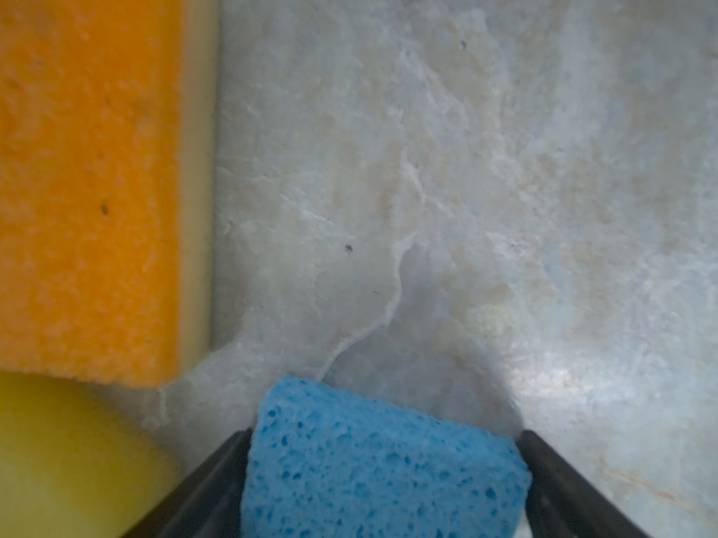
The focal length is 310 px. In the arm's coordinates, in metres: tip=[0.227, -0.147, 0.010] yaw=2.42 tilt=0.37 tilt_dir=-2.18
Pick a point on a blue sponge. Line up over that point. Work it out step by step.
Blue sponge: at (361, 468)
Going straight down, the gripper lands at: (383, 449)
Gap right in the picture ≈ -0.005 m
Gap up in the picture ≈ 0.006 m (measured parallel to the ground, though from here the point appears below the landing spot)
Picture right, in the arm's axes = (cos(yaw), sin(yaw)) = (cos(2.42), sin(2.42)) = (-0.751, 0.661)
Picture up, in the arm's axes = (-sin(yaw), cos(yaw)) = (-0.661, -0.751)
Move = gap right × picture right + gap up × picture up = -0.005 × (-0.751, 0.661) + 0.006 × (-0.661, -0.751) = (0.000, -0.008) m
Goal = tip + move = (0.227, -0.147) + (0.000, -0.008) = (0.227, -0.155) m
Length of the move = √(0.000² + (-0.008)²) = 0.008 m
Lined up before the move (within 0.02 m)? 0.008 < 0.02, so yes
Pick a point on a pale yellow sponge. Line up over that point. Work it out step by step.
Pale yellow sponge: at (58, 471)
Going straight down, the gripper lands at: (383, 449)
Gap right in the picture ≈ -0.081 m
Gap up in the picture ≈ 0.006 m (measured parallel to the ground, though from here the point appears below the landing spot)
Picture right, in the arm's axes = (cos(yaw), sin(yaw)) = (cos(2.42), sin(2.42)) = (-0.751, 0.661)
Picture up, in the arm's axes = (-sin(yaw), cos(yaw)) = (-0.661, -0.751)
Move = gap right × picture right + gap up × picture up = -0.081 × (-0.751, 0.661) + 0.006 × (-0.661, -0.751) = (0.057, -0.058) m
Goal = tip + move = (0.227, -0.147) + (0.057, -0.058) = (0.284, -0.205) m
Length of the move = √(0.057² + (-0.058)²) = 0.081 m
Lined up before the move (within 0.02 m)? 0.081 ≥ 0.02, so no
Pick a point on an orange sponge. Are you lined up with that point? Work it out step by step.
Orange sponge: at (85, 73)
Going straight down, the gripper lands at: (383, 449)
Gap right in the picture ≈ -0.066 m
Gap up in the picture ≈ 0.094 m
Picture right, in the arm's axes = (cos(yaw), sin(yaw)) = (cos(2.42), sin(2.42)) = (-0.751, 0.661)
Picture up, in the arm's axes = (-sin(yaw), cos(yaw)) = (-0.661, -0.751)
Move = gap right × picture right + gap up × picture up = -0.066 × (-0.751, 0.661) + 0.094 × (-0.661, -0.751) = (-0.013, -0.114) m
Goal = tip + move = (0.227, -0.147) + (-0.013, -0.114) = (0.214, -0.261) m
Length of the move = √((-0.013)² + (-0.114)²) = 0.115 m
Lined up (within 0.02 m)? 0.115 ≥ 0.02, so no
